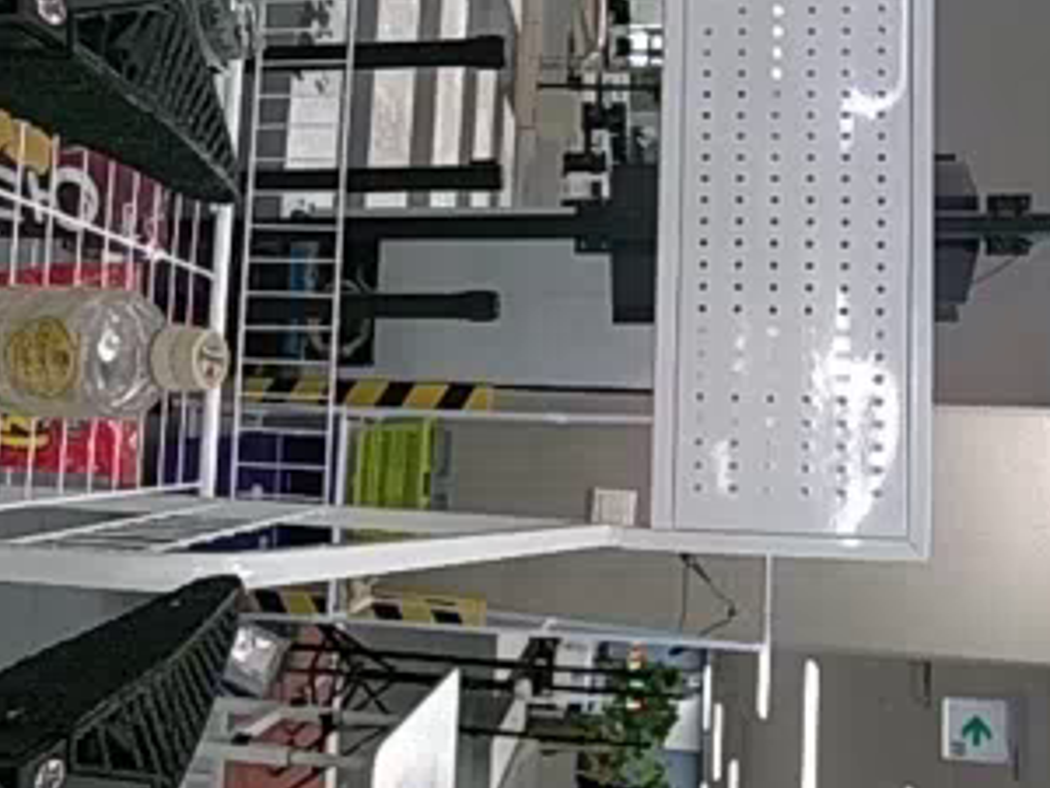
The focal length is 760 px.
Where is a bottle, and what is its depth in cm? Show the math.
Location: (71, 351)
Edge pixels: (78, 288), (78, 418)
Apparent size = 418 − 288 = 130 px
Actual size ≈ 6.0 cm
Depth = focal length × actual size / apparent size = 760 × 6.0 / 130 = 35.1 cm
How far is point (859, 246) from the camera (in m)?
0.54
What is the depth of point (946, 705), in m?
2.79
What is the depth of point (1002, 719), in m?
2.75
